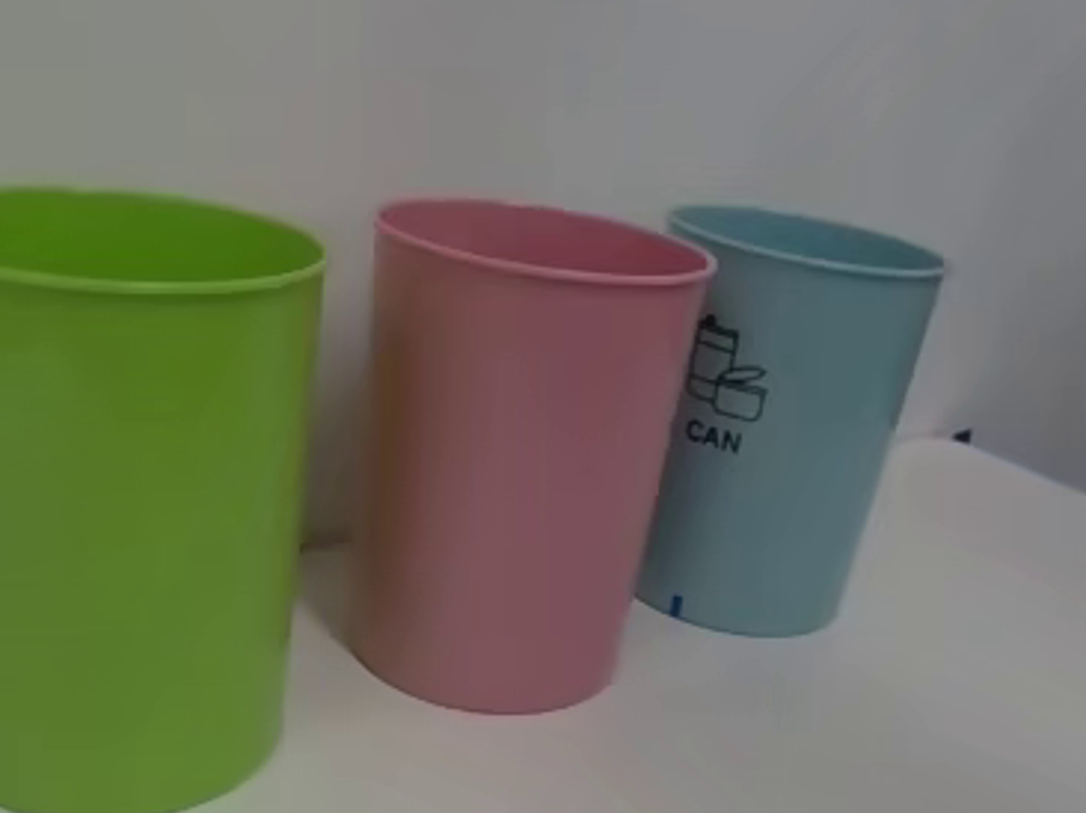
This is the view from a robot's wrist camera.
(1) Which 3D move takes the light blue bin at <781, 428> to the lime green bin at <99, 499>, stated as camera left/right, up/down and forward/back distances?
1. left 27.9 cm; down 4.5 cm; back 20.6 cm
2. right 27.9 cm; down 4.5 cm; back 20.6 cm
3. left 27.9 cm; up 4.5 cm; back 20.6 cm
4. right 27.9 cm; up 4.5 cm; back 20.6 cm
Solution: 1. left 27.9 cm; down 4.5 cm; back 20.6 cm
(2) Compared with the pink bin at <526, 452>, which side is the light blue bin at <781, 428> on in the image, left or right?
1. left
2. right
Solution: 2. right
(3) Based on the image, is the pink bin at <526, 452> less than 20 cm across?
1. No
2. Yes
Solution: 2. Yes
